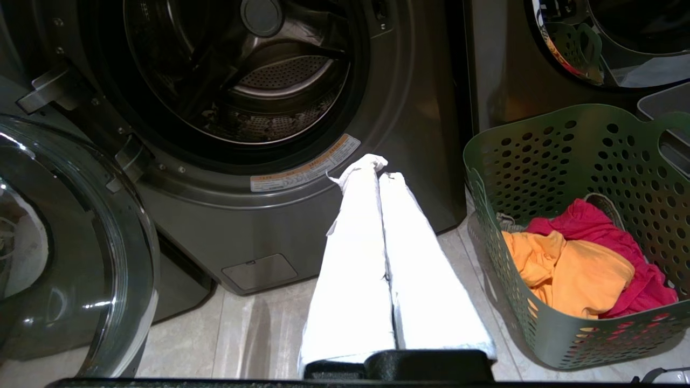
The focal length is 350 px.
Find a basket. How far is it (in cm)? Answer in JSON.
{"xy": [566, 161], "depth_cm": 70.0}
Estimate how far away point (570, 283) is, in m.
0.556
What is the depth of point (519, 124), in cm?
63.9
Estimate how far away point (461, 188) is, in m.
0.807
